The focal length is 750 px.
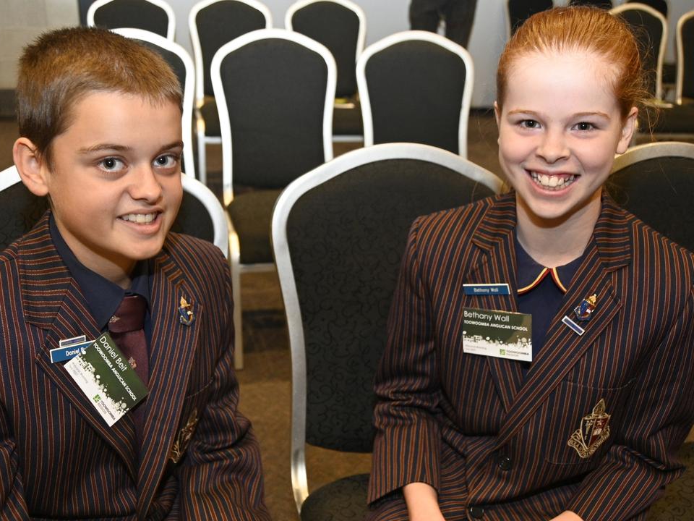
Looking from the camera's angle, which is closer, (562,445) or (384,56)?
(562,445)

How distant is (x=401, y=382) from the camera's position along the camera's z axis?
3.99ft

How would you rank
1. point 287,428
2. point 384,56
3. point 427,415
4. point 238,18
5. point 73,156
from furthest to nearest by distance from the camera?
point 238,18 → point 384,56 → point 287,428 → point 427,415 → point 73,156

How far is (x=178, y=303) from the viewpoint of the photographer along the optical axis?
1078 mm

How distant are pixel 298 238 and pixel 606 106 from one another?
0.54 m

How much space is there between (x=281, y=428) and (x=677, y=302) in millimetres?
1404

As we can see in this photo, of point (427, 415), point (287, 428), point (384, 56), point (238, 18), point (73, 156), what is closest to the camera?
point (73, 156)

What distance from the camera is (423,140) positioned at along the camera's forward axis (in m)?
2.83

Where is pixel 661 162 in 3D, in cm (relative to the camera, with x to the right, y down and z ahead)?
(57, -18, 134)

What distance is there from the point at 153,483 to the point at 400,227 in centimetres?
59

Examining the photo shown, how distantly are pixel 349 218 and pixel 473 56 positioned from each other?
5.43m

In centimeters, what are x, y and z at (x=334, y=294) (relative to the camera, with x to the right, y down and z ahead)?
(-2, 6, 130)

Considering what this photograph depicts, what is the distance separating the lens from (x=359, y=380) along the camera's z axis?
1339 millimetres

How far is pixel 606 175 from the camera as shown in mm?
1068

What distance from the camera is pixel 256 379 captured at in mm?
2469

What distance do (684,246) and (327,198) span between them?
657mm

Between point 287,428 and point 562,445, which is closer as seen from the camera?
point 562,445

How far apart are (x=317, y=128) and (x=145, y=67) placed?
1784 mm

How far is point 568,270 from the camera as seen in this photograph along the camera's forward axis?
1.12 m

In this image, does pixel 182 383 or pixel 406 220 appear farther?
pixel 406 220

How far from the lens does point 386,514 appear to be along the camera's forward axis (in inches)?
44.5

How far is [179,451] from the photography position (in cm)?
110

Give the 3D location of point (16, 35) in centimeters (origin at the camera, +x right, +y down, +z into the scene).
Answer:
(-256, -174, 578)
